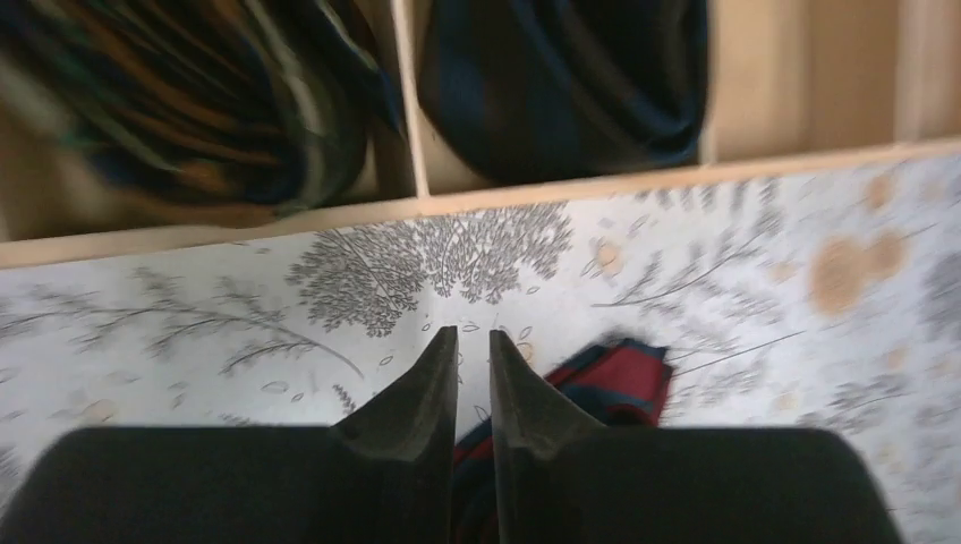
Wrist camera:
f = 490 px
tool tip to the wooden organizer seen at (835, 87)	8.8 in
the smooth fern-printed table cover seen at (785, 274) left-right offset	6.6 in to the right
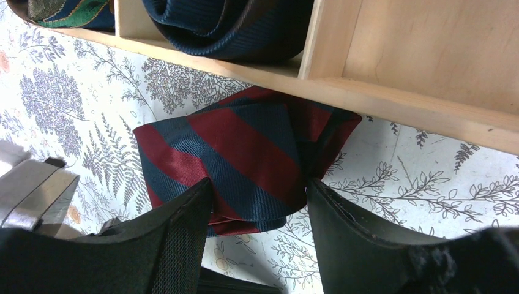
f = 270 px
tool tip to the smooth fern-printed table cover seen at (83, 90)	8.8 in
the wooden organizer seen at (407, 61) left-right offset	2.5 in to the right
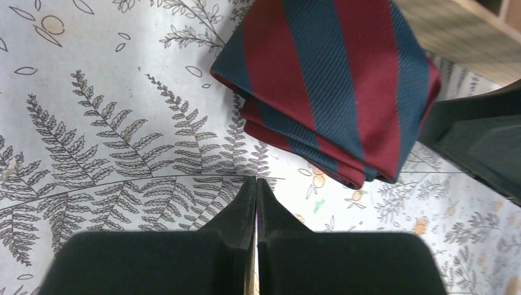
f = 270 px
tool tip to the wooden organizer seen at (467, 30)	6.5 in
the smooth fern-printed table cover seen at (129, 153) left-right offset	2.4 in to the left
